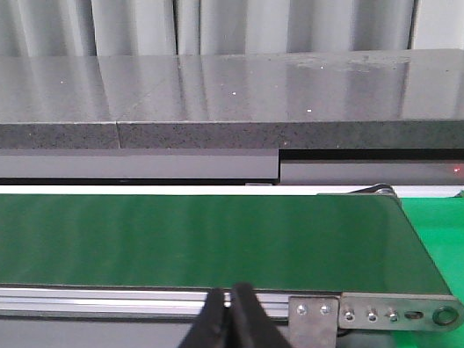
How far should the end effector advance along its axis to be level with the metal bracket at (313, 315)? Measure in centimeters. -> ~15 cm.
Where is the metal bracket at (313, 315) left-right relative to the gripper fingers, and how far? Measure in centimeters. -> Right: 6 cm.
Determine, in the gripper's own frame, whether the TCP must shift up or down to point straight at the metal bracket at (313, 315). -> Down.
